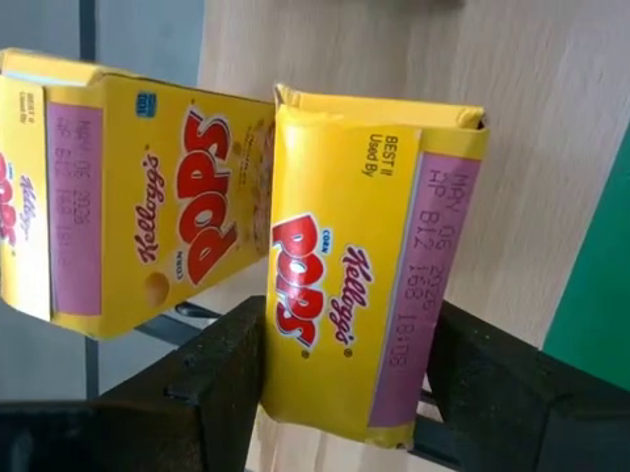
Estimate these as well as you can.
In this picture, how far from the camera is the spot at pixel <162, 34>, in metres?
1.270 metres
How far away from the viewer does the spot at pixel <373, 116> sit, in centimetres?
7.5 centimetres
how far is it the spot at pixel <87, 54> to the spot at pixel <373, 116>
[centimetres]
162.1 centimetres
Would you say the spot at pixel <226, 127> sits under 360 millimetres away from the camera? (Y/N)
Y
